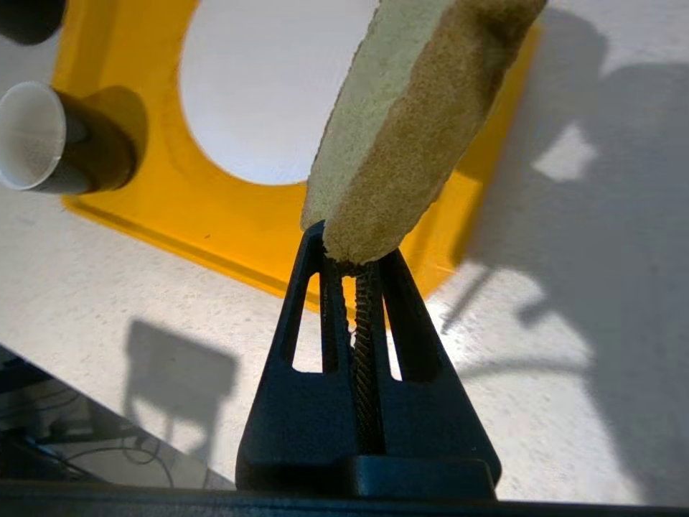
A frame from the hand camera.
**Tell me the distance from the viewpoint to the point at (x=683, y=346). Give it in cm. No need to be exact.**
32 centimeters.

**Which would the camera see as farther away: the point at (x=166, y=184) or the point at (x=78, y=444)?**
The point at (x=78, y=444).

**What distance separates the point at (x=78, y=444) from the point at (x=460, y=311), in cm? No need to be exact.**
155 centimeters.

**Kindly provide the distance between the point at (x=166, y=184) and the point at (x=274, y=207). Give it in cm. No need to be exact.**
12 centimeters.

**How far away does the point at (x=212, y=427) sit from the point where this was shot, in cm? No need to be exact.**
42 centimeters.

**Give me the range from the camera to the point at (x=636, y=350). Give it in cm. No need to be exact.**
33 centimeters.

**Can you measure the point at (x=212, y=427) to the point at (x=636, y=350), in cm? No need to be exact.**
34 centimeters.

**Quick sanity check: the point at (x=460, y=311) more than 50 centimeters out from the camera? Return a boolean.**
False

